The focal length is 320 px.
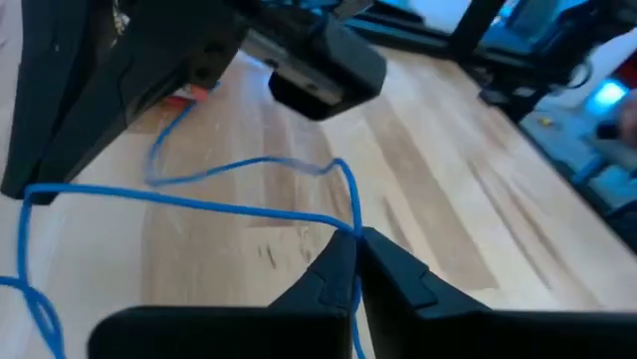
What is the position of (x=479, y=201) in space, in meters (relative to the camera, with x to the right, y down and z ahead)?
(0.137, 0.017, 0.277)

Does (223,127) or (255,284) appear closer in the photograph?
(255,284)

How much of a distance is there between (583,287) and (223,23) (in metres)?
0.30

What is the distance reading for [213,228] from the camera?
183 mm

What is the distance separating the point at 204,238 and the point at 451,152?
244 millimetres

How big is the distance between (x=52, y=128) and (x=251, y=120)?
0.17 m

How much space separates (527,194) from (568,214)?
1.73 inches

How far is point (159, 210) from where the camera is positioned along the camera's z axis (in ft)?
0.59

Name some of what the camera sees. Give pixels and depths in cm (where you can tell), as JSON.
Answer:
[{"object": "blue cord", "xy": [354, 199]}, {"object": "table", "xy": [179, 249], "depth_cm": 16.9}]

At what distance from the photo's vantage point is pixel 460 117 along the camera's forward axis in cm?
37.0

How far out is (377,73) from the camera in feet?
0.42

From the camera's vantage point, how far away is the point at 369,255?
82 mm

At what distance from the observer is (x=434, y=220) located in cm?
24.4

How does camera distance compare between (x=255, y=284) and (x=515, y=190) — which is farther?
(x=515, y=190)

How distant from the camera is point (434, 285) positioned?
0.06 m

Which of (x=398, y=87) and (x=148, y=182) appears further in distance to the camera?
(x=398, y=87)

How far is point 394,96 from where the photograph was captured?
35.4cm

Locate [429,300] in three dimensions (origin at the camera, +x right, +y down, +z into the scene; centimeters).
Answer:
(1.9, 2.1, 5.6)
